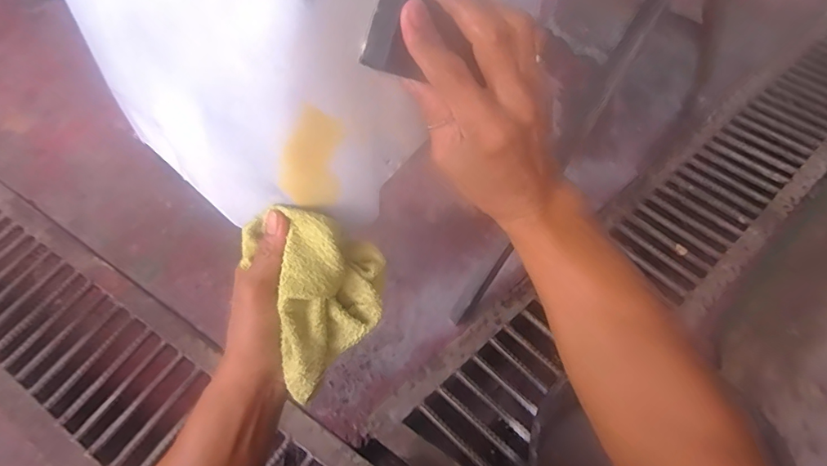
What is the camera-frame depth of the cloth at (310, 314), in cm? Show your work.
Edge pixels: (301, 208), (301, 405)
Actual size parallel to the image plane ~ 14.8 cm
Size in the image = 405 - 208 = 197 px
Focal length ~ 480 px
Distance = focal length * actual size / size in the image = 480 * 14.8 / 197 = 36.1 cm
